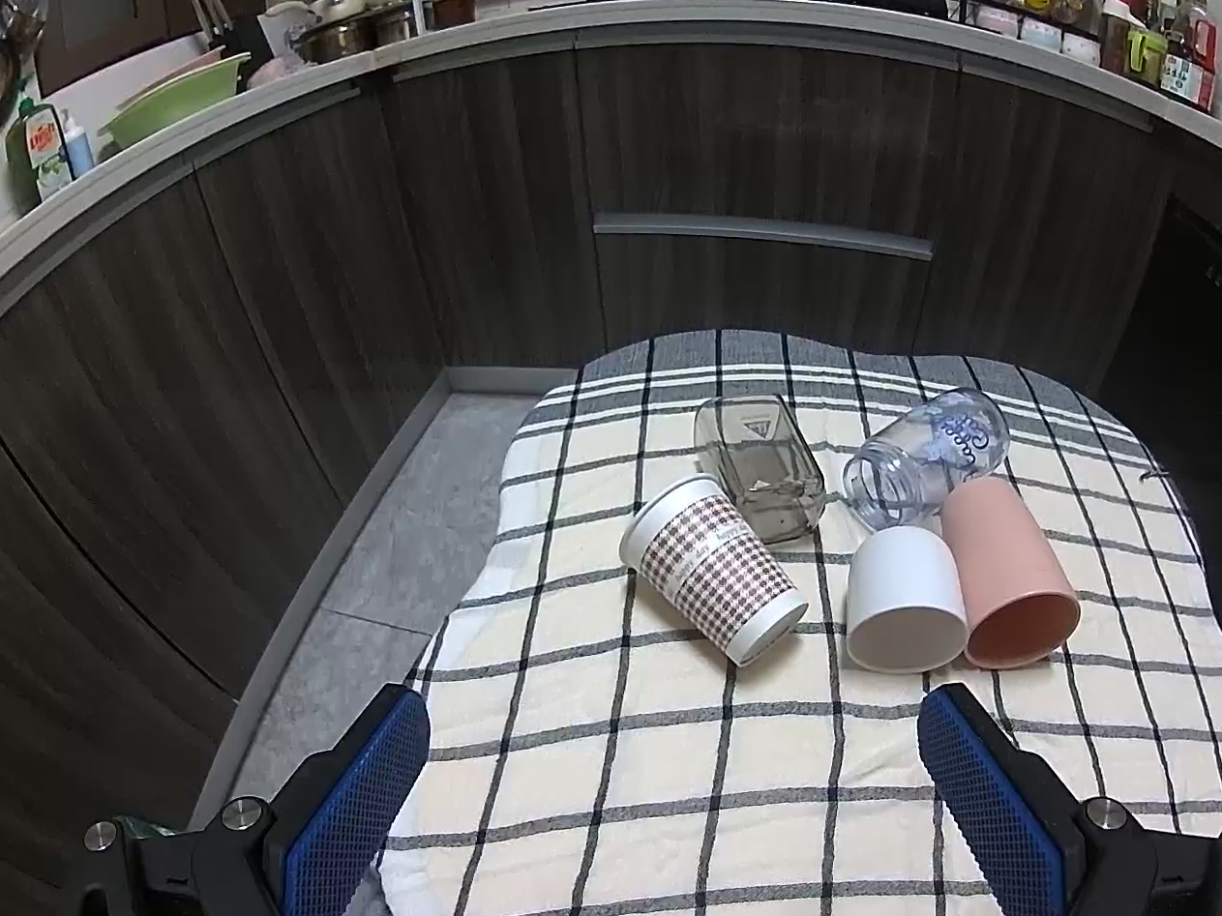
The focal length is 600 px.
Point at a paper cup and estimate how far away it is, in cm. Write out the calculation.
Location: (688, 542)
Endpoints: (651, 499), (770, 643)
Apparent size = sqrt((770 - 651)^2 + (643 - 499)^2) = 187 px
Actual size: about 10.0 cm
Depth = focal length * actual size / apparent size = 600 * 10.0 / 187 = 32.1 cm
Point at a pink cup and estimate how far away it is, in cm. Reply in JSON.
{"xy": [1021, 630], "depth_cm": 31.6}
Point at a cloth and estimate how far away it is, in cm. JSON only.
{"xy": [677, 873], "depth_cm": 25.2}
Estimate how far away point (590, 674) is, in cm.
32.9
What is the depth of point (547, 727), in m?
0.307
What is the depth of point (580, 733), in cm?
30.5
